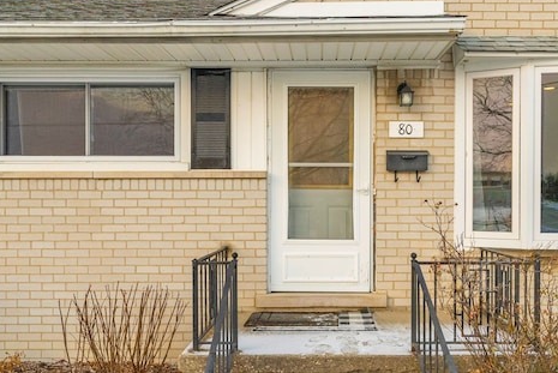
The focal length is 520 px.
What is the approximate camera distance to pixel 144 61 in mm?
5279

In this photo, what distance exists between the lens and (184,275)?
17.1ft

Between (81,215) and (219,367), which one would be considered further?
(81,215)

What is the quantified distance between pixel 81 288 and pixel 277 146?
2.39m

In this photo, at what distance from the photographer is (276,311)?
5.08 metres

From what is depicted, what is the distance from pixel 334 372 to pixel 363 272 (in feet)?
5.11

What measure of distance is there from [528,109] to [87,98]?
431 cm

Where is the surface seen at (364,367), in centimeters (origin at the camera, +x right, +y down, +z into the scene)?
(62, 132, 371)

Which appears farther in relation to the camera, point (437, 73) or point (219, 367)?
point (437, 73)

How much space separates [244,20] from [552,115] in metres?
2.98

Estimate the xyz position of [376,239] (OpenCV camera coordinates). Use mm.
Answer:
(963, 523, 5094)

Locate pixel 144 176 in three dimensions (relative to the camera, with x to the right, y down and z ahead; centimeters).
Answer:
(-131, -9, 523)

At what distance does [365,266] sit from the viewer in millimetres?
5140

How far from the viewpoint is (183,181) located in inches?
205

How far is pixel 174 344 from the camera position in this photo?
5.19 meters

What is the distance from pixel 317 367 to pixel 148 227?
7.71ft

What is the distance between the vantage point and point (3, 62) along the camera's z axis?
5.41m

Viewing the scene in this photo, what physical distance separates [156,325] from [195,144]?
1777mm

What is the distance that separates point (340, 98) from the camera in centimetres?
527

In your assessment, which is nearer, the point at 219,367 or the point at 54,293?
the point at 219,367

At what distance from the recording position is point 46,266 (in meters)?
5.30
